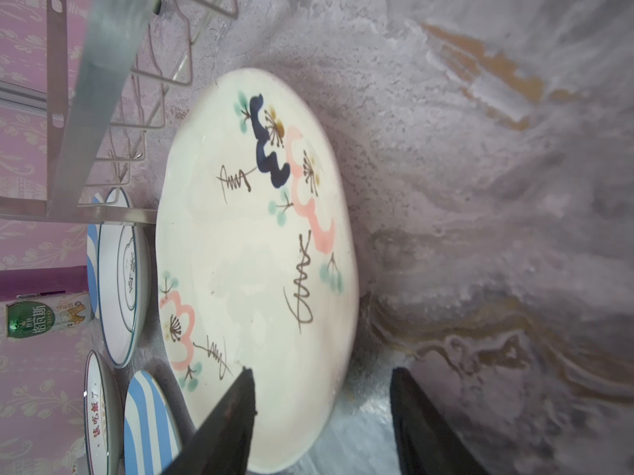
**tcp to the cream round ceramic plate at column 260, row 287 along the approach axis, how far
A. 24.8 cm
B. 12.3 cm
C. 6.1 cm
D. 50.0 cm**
C

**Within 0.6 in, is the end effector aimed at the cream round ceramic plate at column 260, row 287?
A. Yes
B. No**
B

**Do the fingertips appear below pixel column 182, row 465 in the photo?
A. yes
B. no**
B

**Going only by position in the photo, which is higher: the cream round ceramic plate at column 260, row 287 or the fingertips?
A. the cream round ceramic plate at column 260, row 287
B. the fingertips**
A

